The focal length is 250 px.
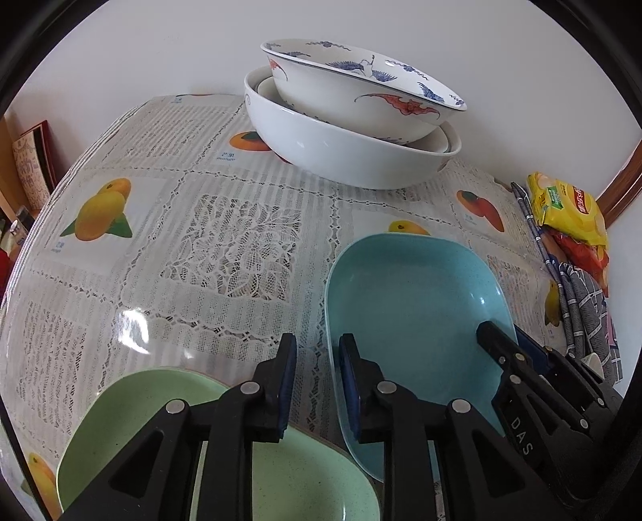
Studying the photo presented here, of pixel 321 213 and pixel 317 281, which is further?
pixel 321 213

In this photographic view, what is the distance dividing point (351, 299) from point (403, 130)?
12.0 centimetres

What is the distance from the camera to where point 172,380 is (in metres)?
0.09

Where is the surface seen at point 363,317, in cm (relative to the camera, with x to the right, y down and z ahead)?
(2.8, 2.3, 14.4)

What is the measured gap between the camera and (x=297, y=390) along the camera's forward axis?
0.397ft

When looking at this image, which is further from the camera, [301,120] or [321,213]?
[321,213]

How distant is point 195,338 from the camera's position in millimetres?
120

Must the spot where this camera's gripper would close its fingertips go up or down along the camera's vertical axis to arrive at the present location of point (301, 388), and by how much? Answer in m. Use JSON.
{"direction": "down", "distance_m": 0.023}

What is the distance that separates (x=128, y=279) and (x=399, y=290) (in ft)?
0.58

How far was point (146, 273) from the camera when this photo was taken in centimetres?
12.8

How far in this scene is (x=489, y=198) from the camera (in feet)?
0.87

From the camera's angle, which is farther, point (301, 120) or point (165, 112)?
point (165, 112)

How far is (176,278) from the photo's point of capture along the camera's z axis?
0.431 feet

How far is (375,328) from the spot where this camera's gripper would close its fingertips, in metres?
0.04

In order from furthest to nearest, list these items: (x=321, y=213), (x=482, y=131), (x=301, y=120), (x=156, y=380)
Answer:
(x=482, y=131) → (x=321, y=213) → (x=301, y=120) → (x=156, y=380)

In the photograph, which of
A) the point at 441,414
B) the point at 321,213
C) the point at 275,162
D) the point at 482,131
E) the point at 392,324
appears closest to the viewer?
the point at 441,414

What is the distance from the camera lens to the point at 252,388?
7.6cm

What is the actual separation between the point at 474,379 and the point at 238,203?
0.21 metres

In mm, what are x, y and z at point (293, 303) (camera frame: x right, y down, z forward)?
(-14, 14, 141)

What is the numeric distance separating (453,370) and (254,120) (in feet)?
0.73

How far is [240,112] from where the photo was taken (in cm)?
22.9

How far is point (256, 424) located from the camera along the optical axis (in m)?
0.07

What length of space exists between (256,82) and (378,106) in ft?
0.36

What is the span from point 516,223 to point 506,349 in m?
0.25

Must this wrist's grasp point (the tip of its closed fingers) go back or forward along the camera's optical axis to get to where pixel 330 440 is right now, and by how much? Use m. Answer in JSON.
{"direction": "back", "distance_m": 0.019}

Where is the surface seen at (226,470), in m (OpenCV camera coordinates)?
(-0.022, 0.046, 0.043)

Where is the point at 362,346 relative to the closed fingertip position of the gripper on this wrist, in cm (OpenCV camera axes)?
(2.7, 0.4, 0.6)
